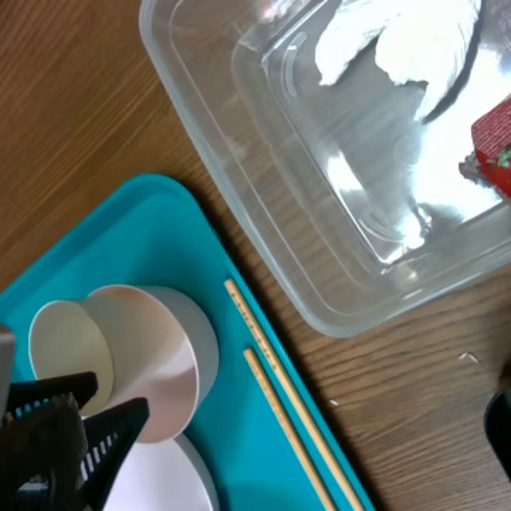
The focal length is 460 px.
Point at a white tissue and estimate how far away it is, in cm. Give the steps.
Position in the image: (423, 27)
Opposite edges: (328, 25), (465, 64)
Apparent size = √((465 − 328)² + (64 − 25)²) = 142 px
Real size ≈ 8.0 cm
Distance = focal length × real size ÷ apparent size = 460 × 8.0 ÷ 142 = 25.9 cm
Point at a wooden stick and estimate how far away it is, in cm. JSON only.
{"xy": [263, 341], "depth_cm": 33.2}
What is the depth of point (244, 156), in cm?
22.9
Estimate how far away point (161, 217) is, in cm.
35.7
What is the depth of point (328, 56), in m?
0.267
